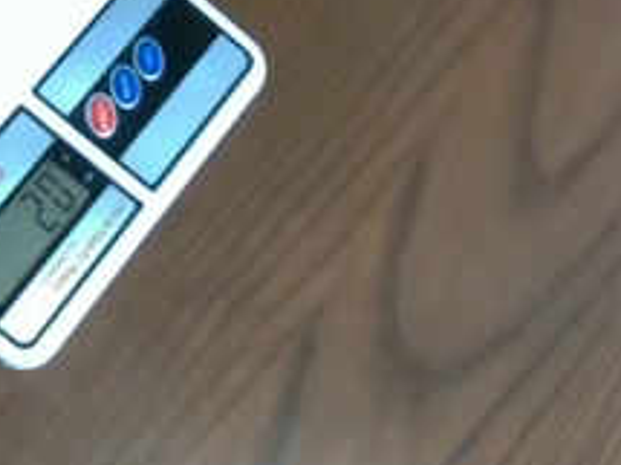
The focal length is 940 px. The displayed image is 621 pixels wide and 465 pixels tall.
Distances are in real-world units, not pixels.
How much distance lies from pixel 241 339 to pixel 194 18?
120 mm

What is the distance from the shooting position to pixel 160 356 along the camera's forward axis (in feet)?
1.078

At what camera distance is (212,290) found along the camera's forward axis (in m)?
0.343

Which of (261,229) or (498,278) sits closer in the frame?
(261,229)

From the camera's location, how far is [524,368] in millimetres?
375

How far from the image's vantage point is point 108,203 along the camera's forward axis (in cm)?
32.4

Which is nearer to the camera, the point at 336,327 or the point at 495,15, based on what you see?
the point at 336,327

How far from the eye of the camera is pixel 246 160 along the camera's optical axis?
0.365 metres

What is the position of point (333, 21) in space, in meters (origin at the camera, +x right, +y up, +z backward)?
(0.007, 0.083, -0.397)

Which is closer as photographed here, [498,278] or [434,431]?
[434,431]

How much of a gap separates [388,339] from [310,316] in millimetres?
31

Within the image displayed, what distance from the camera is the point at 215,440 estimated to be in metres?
0.326

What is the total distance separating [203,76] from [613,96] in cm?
17.7

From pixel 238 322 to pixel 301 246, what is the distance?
0.128 feet

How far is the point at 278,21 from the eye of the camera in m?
0.389

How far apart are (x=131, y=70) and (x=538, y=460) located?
0.676 feet

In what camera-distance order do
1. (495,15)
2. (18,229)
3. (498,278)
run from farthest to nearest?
(495,15) > (498,278) > (18,229)

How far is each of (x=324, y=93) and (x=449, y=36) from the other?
6.2 cm

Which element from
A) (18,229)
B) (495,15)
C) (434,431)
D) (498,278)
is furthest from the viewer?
(495,15)

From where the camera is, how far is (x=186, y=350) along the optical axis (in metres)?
0.333

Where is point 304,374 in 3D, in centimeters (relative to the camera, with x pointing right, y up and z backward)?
(-0.3, -5.1, -34.5)

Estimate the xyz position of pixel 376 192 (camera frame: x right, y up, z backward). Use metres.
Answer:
(0.023, 0.015, -0.378)

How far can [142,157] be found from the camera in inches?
13.15
